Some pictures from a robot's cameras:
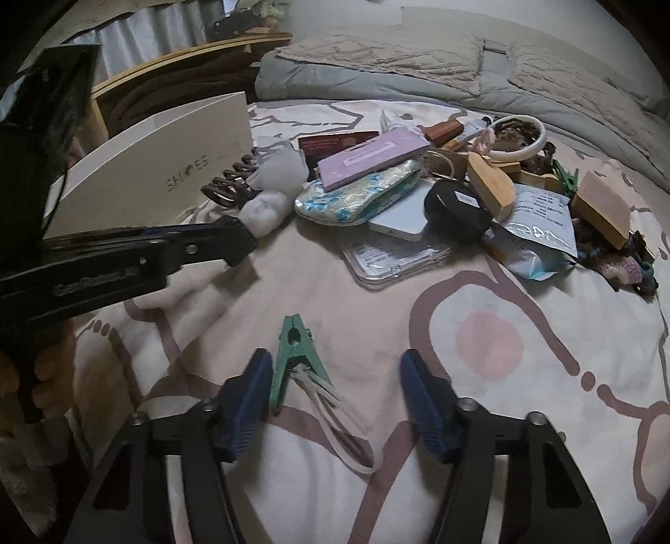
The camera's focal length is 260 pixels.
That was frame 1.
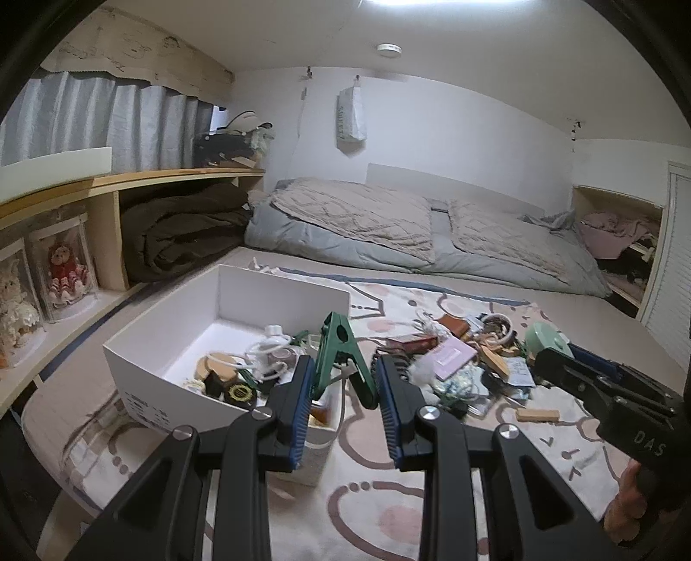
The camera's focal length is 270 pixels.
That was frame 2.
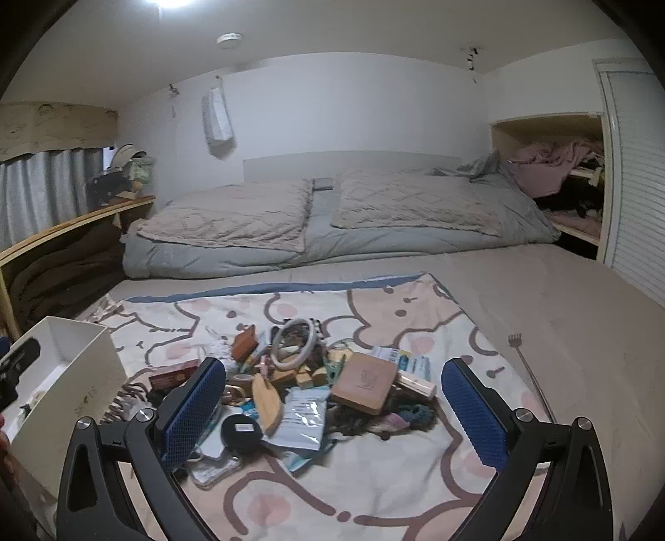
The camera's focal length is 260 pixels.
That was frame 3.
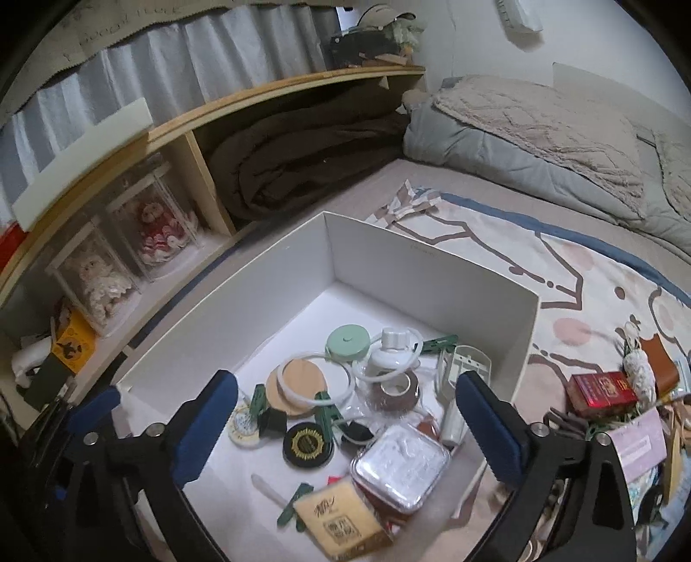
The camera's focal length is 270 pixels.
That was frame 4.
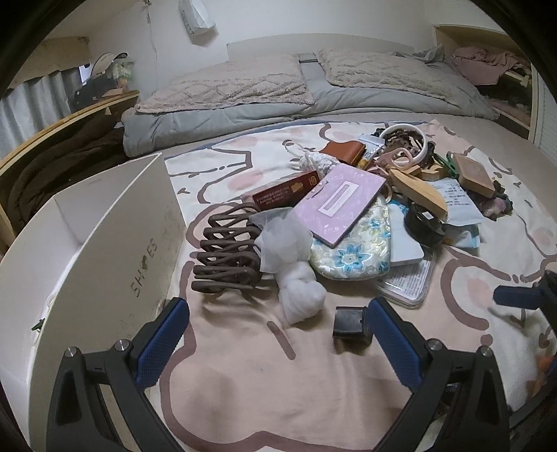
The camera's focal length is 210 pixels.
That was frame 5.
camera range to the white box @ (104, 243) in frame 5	0.12 m
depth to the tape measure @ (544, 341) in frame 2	0.13 m
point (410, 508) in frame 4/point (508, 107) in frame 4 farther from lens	point (508, 107) in frame 4
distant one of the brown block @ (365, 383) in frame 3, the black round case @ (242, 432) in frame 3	the brown block
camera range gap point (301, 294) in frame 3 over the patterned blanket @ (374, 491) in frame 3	0.38 m
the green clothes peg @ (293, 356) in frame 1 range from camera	0.12 m
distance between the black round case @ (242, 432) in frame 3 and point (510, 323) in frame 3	0.51 m
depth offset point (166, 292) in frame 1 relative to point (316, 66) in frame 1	-0.43 m
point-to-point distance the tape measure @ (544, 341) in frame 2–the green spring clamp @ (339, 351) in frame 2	0.13 m
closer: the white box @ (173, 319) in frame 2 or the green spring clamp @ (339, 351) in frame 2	the green spring clamp
